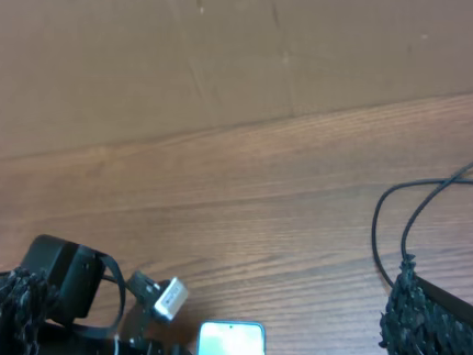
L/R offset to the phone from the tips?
0.5 inches right.
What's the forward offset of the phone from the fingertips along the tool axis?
8.6 inches.
